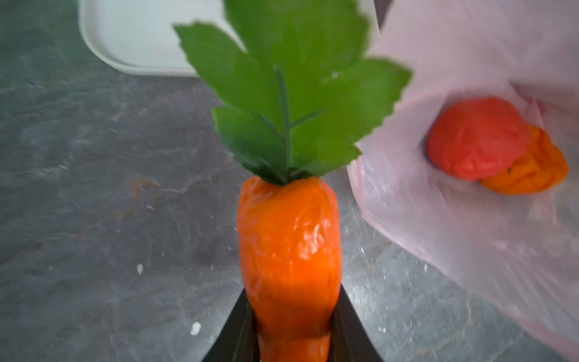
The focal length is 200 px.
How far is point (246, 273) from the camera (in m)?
0.07
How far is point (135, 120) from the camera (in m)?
0.16
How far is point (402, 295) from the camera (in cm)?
20.4
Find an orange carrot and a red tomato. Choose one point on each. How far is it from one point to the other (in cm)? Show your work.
Orange carrot: pixel (288, 244), depth ≈ 6.3 cm
Red tomato: pixel (476, 138), depth ≈ 18.8 cm
Offset across the image ≈ 17.9 cm
Depth offset = 18.8 - 6.3 = 12.5 cm
Straight-line distance = √(offset across the image² + depth offset²) = √(17.9² + 12.5²) = 21.8 cm
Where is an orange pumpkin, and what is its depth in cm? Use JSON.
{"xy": [532, 169], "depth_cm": 20.1}
